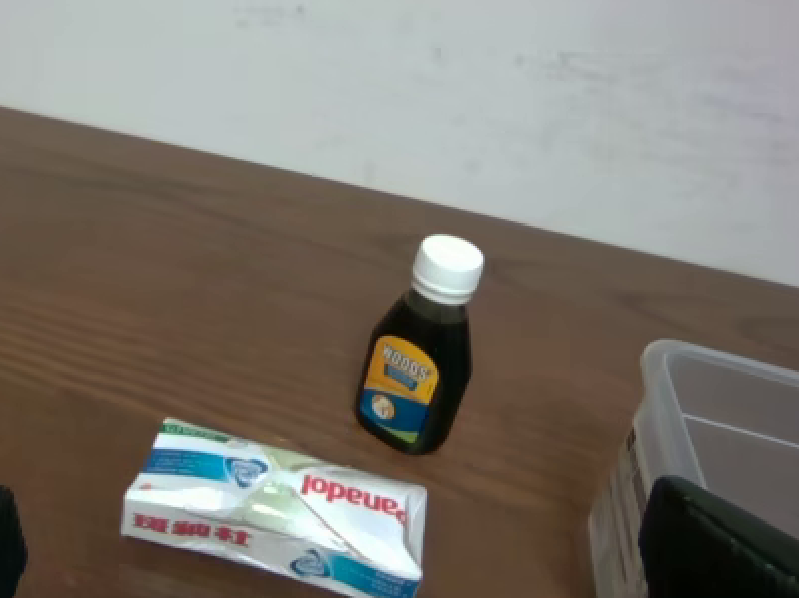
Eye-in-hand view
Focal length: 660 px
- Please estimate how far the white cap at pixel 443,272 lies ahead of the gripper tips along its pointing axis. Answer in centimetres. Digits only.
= 19
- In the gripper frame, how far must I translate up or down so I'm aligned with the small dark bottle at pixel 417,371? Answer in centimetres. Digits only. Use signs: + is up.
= -10
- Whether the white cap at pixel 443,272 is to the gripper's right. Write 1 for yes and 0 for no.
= 1
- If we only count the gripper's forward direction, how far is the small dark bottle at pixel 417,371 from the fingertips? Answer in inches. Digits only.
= 8
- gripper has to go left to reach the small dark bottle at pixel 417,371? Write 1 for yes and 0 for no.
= 0
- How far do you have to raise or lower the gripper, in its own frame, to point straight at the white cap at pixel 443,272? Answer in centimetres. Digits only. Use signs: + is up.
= -5
